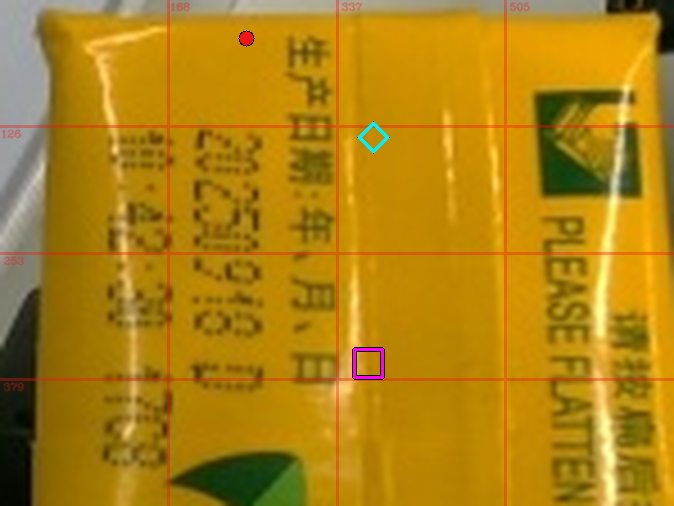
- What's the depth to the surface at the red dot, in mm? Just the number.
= 75
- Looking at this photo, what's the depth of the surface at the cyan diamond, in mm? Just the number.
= 74
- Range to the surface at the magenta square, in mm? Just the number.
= 72
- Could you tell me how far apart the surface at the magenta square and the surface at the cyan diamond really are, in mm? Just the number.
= 17
